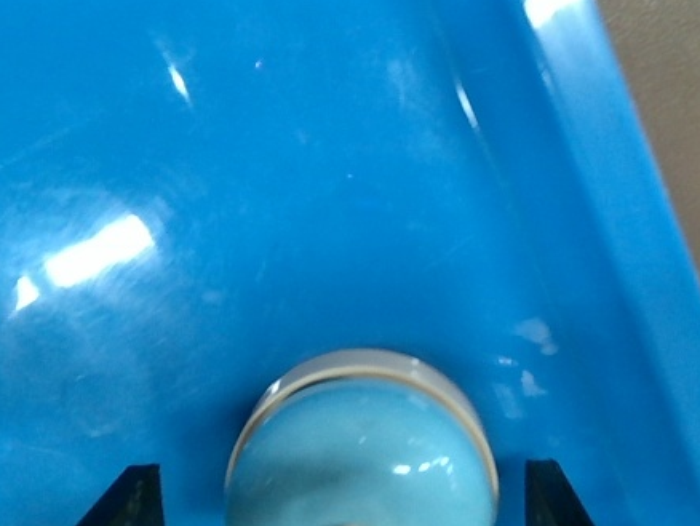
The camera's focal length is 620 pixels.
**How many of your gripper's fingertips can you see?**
Two fingertips are visible.

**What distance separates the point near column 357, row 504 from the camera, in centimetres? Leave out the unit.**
12.3

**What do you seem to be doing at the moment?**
Probably grasping or placing a round object.

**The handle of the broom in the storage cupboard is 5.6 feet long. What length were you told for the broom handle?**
5.6 feet.

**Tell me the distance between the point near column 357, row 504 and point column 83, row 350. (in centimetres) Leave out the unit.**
8.1

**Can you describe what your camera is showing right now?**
A shiny, scuffed blue surface with a raised edge fills most of the view, with a bit of brown surface beyond it at the upper right. At the bottom is a round, glossy light-blue object with a pale rim, partly cut off by the frame. Dark gripper tips show on either side of it.

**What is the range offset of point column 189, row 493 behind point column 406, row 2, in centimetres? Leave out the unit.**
2.2

